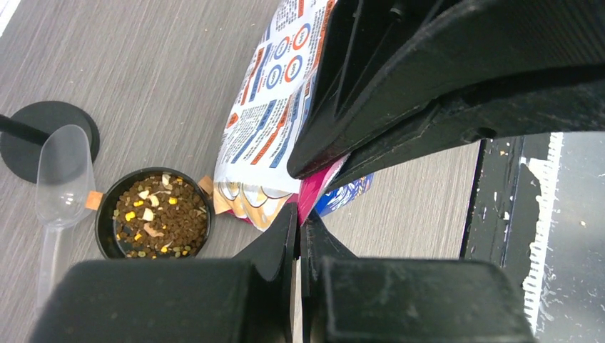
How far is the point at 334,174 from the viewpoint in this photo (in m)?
0.125

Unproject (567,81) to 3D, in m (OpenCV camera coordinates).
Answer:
(0.056, -0.019, 0.065)

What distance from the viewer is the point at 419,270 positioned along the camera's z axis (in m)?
0.033

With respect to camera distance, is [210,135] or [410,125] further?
[210,135]

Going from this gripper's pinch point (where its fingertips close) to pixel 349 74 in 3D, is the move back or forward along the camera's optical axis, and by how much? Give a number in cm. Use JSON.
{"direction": "back", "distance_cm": 3.3}

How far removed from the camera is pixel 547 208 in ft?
1.569

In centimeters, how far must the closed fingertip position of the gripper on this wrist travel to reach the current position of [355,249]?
30.6

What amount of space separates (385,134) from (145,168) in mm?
334

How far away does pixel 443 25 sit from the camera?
64 millimetres

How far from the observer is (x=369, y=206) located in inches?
17.49

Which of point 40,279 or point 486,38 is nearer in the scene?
point 486,38

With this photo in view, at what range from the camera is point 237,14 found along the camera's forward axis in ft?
1.532

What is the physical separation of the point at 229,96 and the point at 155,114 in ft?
0.342

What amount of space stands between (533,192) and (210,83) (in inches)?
20.52

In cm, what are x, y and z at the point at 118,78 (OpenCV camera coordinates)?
(-25.8, -13.1, 42.8)

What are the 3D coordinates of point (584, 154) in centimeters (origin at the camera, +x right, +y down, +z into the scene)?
(46.6, -2.9, 50.4)

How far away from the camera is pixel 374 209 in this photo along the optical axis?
0.444m

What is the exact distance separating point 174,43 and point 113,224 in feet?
0.866

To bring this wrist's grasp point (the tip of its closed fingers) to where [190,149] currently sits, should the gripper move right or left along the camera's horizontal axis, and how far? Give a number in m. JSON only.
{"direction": "left", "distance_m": 0.151}

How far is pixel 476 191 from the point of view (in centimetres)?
47.1

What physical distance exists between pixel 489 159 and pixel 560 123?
1.524ft

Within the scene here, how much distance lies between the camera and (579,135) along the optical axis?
1.668 ft

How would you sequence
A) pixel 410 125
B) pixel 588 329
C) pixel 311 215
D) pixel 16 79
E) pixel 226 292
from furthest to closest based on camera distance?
1. pixel 588 329
2. pixel 16 79
3. pixel 311 215
4. pixel 410 125
5. pixel 226 292

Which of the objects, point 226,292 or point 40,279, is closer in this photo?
point 226,292

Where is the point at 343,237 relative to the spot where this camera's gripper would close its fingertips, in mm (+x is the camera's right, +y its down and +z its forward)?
(61, 73, 282)

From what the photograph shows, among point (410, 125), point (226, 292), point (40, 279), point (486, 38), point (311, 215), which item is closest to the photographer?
point (226, 292)

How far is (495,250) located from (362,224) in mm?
209
